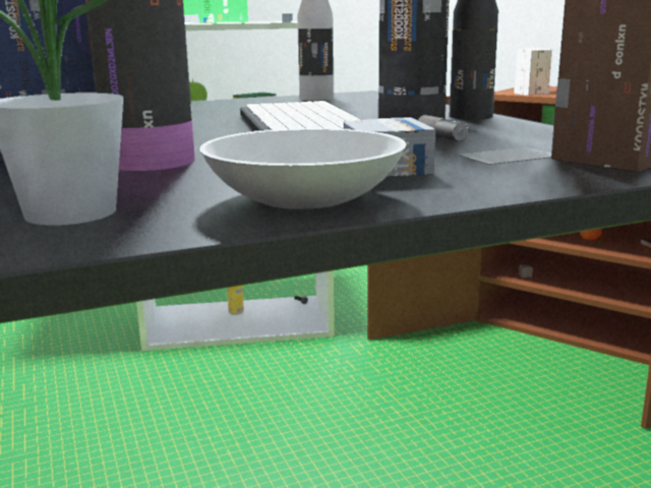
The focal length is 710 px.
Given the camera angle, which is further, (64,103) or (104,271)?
(64,103)

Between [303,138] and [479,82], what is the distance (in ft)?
1.320

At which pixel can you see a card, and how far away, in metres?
[507, 156], 0.696 metres

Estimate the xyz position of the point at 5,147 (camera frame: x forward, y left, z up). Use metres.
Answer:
(0.474, 0.215, 0.065)

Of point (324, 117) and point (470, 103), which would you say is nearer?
point (324, 117)

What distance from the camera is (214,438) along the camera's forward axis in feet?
5.586

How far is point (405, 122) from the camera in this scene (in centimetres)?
65.1

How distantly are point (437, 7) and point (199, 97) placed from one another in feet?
4.183

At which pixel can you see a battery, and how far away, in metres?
[446,127], 0.787 metres

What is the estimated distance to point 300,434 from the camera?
1.713 metres

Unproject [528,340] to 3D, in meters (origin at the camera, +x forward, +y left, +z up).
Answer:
(2.187, -0.628, -0.298)

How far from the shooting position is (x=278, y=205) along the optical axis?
51.4 cm

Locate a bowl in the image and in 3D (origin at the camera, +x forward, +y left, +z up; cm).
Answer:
(303,178), at (47.5, 1.5, 4.4)

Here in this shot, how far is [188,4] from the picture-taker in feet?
6.514

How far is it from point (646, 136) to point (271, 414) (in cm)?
136.4

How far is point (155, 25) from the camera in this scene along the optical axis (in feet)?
2.058

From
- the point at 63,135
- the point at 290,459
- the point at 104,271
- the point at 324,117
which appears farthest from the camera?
the point at 290,459

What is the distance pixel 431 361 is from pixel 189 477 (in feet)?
2.654

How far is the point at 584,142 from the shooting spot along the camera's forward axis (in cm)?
65.1

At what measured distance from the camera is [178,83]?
2.156 ft
